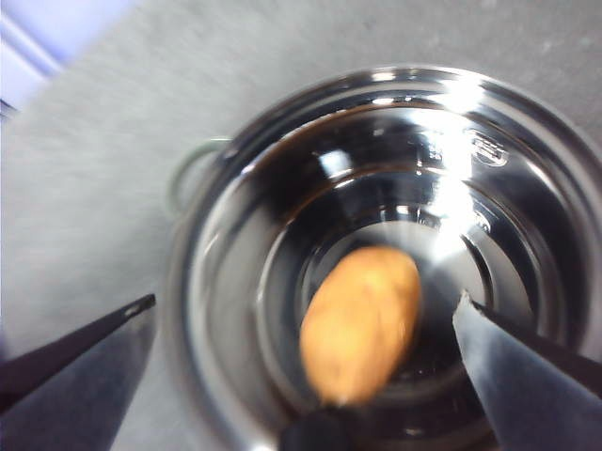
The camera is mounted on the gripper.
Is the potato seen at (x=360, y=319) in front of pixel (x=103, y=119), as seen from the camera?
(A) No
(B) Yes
(B)
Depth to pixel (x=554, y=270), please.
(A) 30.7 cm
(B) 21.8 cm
(B)
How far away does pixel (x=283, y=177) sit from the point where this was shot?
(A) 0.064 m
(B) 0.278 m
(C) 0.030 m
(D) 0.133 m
(B)
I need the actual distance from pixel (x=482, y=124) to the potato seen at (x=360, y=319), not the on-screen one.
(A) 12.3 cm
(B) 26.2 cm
(A)
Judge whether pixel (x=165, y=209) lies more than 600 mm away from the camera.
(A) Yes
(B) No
(B)
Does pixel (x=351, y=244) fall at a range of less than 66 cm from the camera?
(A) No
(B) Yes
(B)
